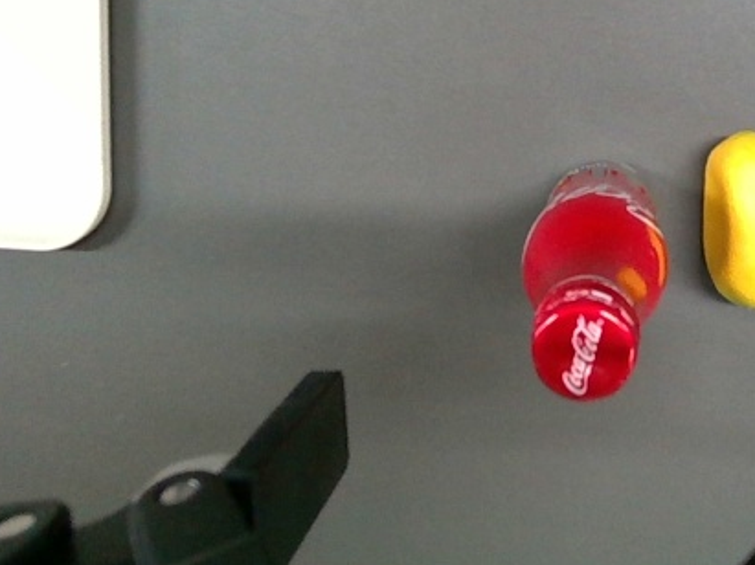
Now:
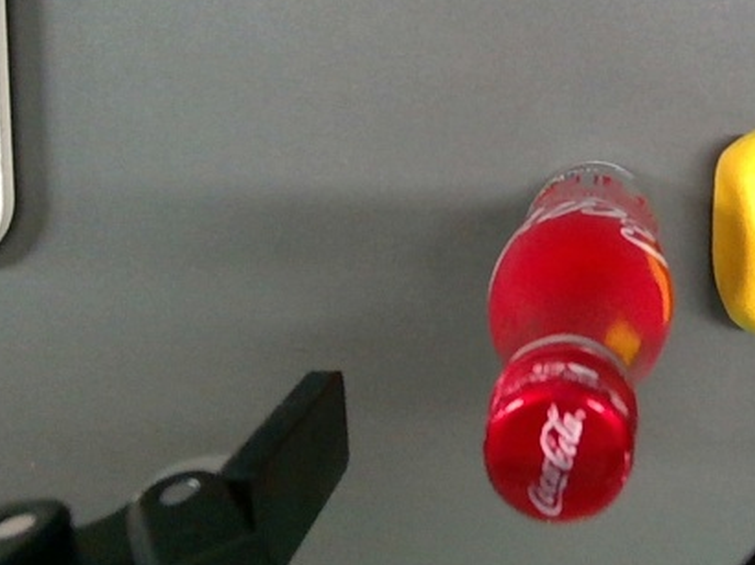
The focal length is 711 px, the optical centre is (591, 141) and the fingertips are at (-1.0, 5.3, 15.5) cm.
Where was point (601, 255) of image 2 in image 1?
[611, 224]
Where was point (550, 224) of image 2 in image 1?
[570, 203]
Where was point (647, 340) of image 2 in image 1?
[648, 287]
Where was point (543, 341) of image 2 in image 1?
[571, 279]
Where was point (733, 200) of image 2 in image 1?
[720, 190]
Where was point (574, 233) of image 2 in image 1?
[590, 208]
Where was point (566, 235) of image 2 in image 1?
[584, 210]
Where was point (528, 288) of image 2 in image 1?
[555, 248]
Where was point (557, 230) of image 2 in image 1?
[576, 206]
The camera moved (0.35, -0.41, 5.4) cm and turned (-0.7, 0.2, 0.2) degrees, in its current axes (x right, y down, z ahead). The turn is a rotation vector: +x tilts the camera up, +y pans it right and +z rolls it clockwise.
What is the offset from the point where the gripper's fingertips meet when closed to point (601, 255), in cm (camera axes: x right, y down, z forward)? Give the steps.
Match in image 1: (611, 224)
Lens distortion: small
Corrected for the turn = (611, 224) rotated by (0.7, -0.2, -0.2) degrees = (609, 215)
Parallax in y = 215 − 255 = -40 px
Pixels from centre = 215 − 141 = 74 px
Depth = (focal length × move down − pixels from centre × move ahead) ÷ parallax = (711 × (-0.41) − 74 × 5.4) ÷ (-40) = (-291.51 − 399.6) ÷ (-40) = -691.11 ÷ (-40) = 17.3 cm
Right of the camera = (x − centre x) × depth ÷ focal length = (601 − 591) × 17.3 ÷ 711 = 0.2 cm
Down from the camera = (y − centre y) × depth ÷ focal length = (255 − 141) × 17.3 ÷ 711 = 2.8 cm
Offset = (right, down, depth) − fingertips = (0.2, 2.8, 17.3) − (-1.0, 5.3, 15.5) = (1.2, -2.5, 1.8) cm
Between the fingers? no
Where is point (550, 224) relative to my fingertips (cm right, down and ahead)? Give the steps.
Match in image 1: (570, 203)
Lens distortion: small
Corrected for the turn = (570, 203) rotated by (0.7, -0.2, -0.2) degrees = (568, 194)
Parallax in y = 194 − 224 = -30 px
Pixels from centre = 194 − 141 = 53 px
Depth = (focal length × move down − pixels from centre × move ahead) ÷ parallax = (711 × (-0.41) − 53 × 5.4) ÷ (-30) = (-291.51 − 286.2) ÷ (-30) = -577.71 ÷ (-30) = 19.3 cm
Right of the camera = (x − centre x) × depth ÷ focal length = (550 − 591) × 19.3 ÷ 711 = -1.1 cm
Down from the camera = (y − centre y) × depth ÷ focal length = (224 − 141) × 19.3 ÷ 711 = 2.3 cm
Offset = (right, down, depth) − fingertips = (-1.1, 2.3, 19.3) − (-1.0, 5.3, 15.5) = (-0.1, -3.0, 3.8) cm
Between the fingers? no
